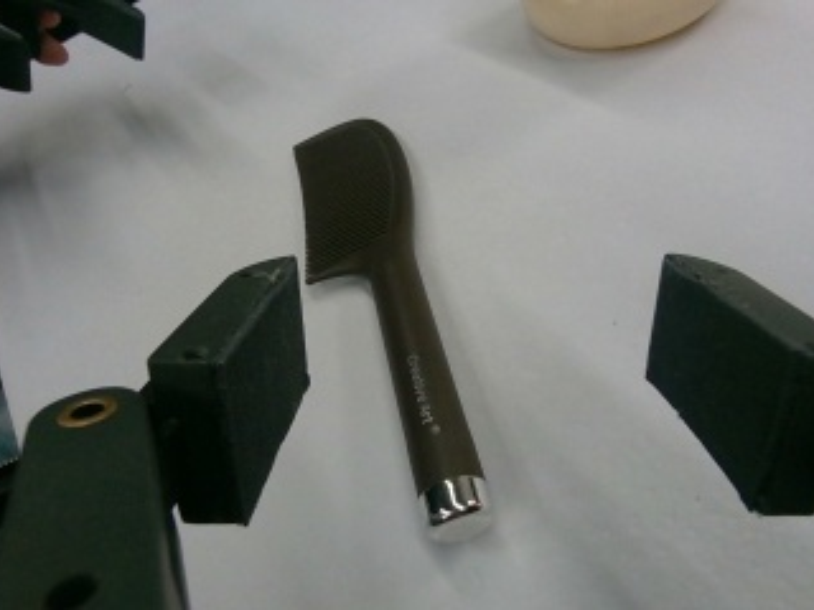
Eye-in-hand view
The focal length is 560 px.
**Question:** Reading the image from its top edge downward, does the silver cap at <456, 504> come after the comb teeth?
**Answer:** Yes

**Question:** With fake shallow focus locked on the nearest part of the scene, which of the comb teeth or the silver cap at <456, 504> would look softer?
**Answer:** The comb teeth

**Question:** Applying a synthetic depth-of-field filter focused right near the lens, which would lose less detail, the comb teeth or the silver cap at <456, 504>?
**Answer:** The silver cap

